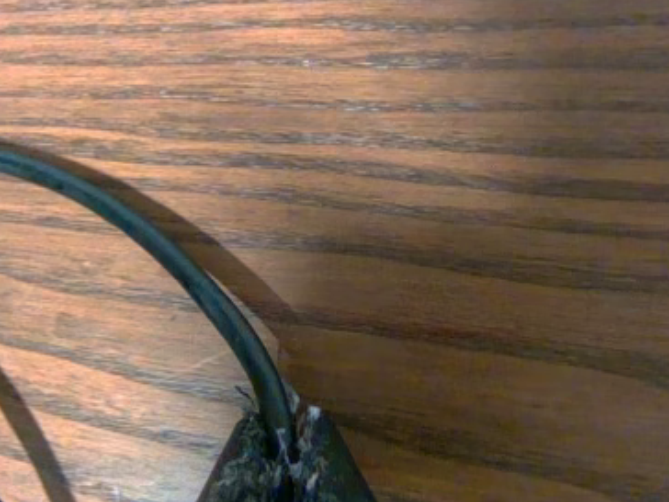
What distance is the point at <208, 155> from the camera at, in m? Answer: Around 0.108 m
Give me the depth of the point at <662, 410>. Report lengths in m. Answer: Around 0.092 m
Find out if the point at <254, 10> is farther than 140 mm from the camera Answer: No
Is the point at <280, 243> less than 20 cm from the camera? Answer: Yes
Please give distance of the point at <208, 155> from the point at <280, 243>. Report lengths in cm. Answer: Around 2.2 cm
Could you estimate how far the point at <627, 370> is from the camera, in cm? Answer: Around 9.4 cm
